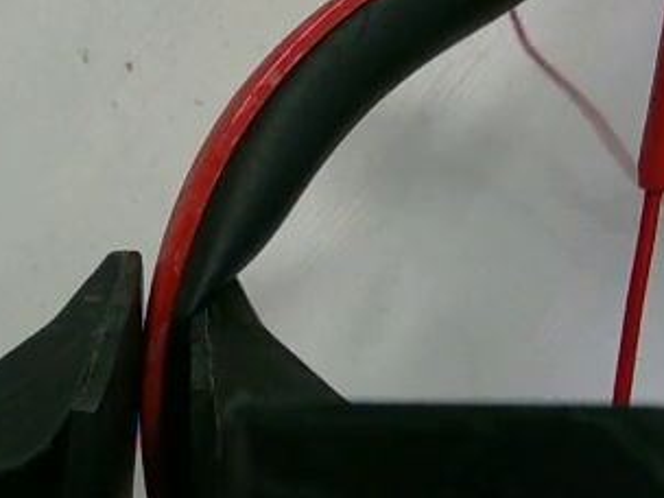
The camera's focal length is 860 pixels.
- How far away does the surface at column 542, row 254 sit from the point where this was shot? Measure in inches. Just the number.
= 19.6
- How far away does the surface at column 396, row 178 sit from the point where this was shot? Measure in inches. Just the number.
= 19.4
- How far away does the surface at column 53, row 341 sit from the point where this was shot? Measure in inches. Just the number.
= 4.0
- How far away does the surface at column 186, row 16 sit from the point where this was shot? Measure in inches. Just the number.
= 19.4
